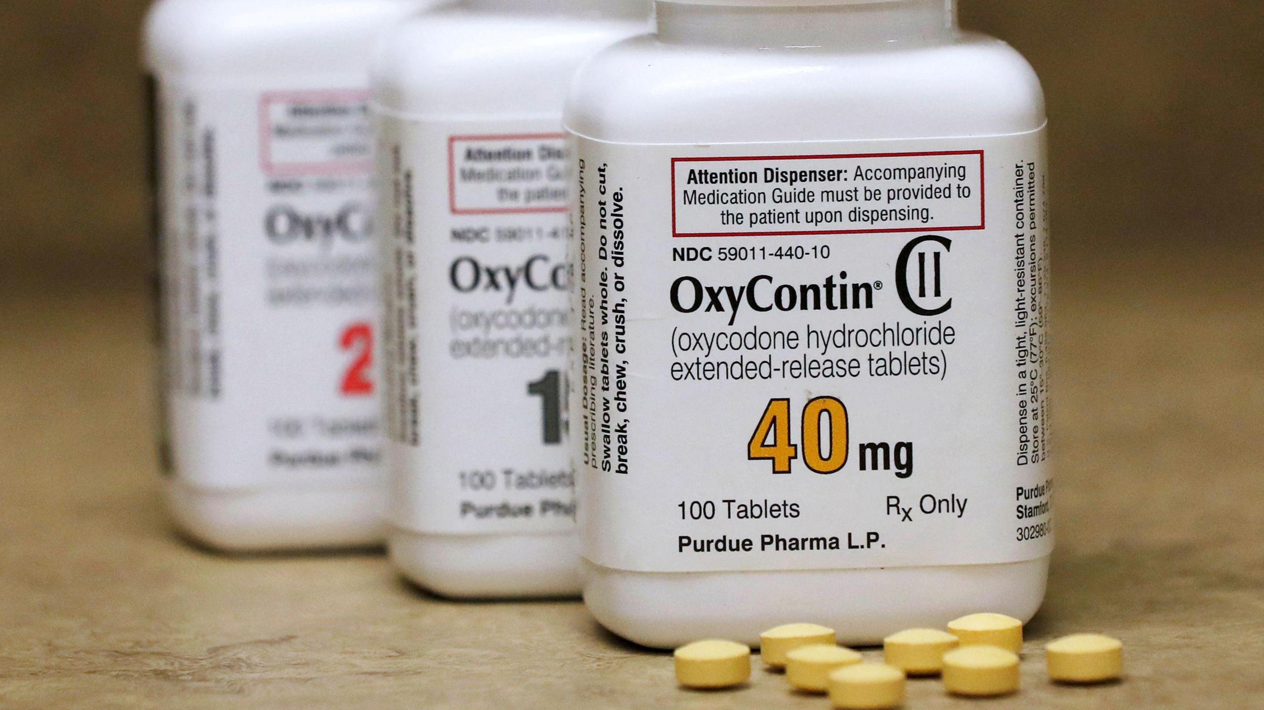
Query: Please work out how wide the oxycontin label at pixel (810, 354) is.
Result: Approximately 4.5 cm.
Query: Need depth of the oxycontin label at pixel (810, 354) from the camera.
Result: Approximately 27.3 cm.
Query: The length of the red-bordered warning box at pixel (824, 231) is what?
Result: Approximately 3.0 cm.
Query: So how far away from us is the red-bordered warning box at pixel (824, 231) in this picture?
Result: Approximately 27.2 cm.
